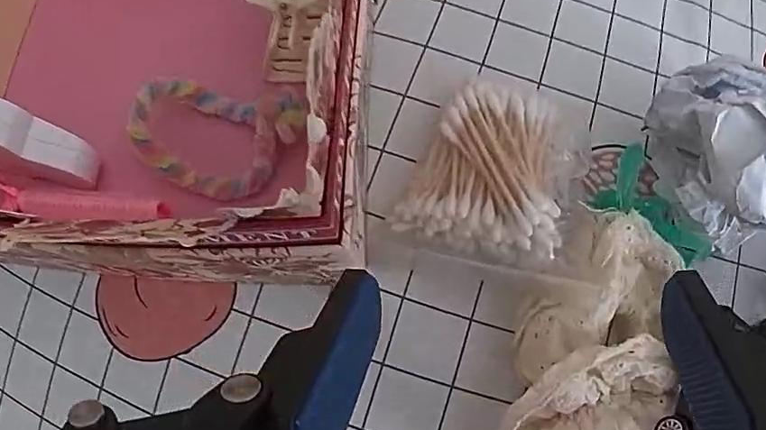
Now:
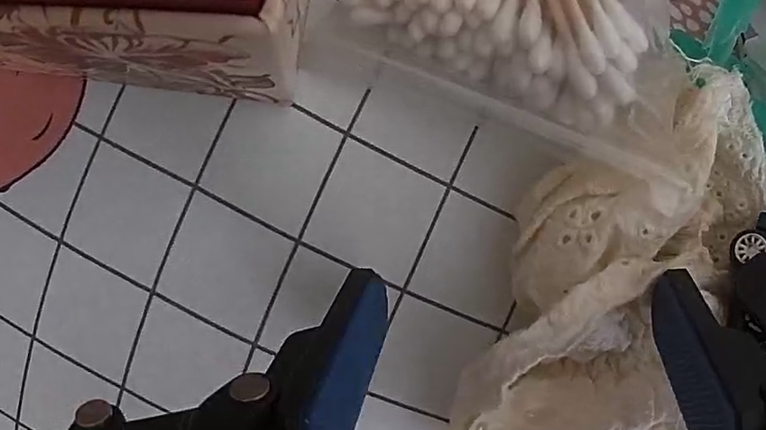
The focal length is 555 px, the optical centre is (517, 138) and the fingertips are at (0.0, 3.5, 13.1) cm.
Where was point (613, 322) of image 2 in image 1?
[581, 385]
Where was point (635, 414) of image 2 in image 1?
out of view
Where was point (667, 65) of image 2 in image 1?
[581, 218]
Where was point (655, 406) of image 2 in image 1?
out of view
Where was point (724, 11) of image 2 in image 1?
[624, 169]
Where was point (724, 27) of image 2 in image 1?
[625, 180]
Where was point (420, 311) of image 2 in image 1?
[464, 398]
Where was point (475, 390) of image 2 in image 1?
out of view
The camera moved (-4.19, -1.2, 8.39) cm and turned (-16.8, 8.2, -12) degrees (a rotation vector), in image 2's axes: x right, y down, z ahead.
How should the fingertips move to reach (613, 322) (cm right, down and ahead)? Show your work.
Same point in image 1: (581, 385)
Lens distortion: noticeable, but triangulation still works here
Corrected for the turn = (581, 385) rotated by (16.8, -8.2, 12) degrees = (467, 208)
Shift in x = 467 − 613 = -146 px
Pixels from centre = 467 − 517 = -50 px
Depth = (focal length × move right − pixels from centre × move ahead) ÷ shift = (555 × (-4.19) − (-50) × 8.39) ÷ (-146) = (-2325.45 − (-419.5)) ÷ (-146) = -1905.95 ÷ (-146) = 13.1 cm
Right of the camera ≈ 2.4 cm
Down from the camera ≈ 4.6 cm
From the fingertips = (right, down, depth) − fingertips = (2.4, 4.6, 13.1) − (0.0, 3.5, 13.1) = (2.4, 1.1, 0.0) cm
Is that point where the fingertips would close? maybe
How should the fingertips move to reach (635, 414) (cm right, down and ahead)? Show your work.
Same point in image 1: out of view, so can't triangulate
Estimated depth ≈ 11.8 cm
Right of the camera ≈ 2.8 cm
Down from the camera ≈ 6.6 cm
From the fingertips = (right, down, depth) − fingertips = (2.8, 6.6, 11.8) − (0.0, 3.5, 13.1) = (2.8, 3.1, -1.3) cm
Is that point where the fingertips would close? no
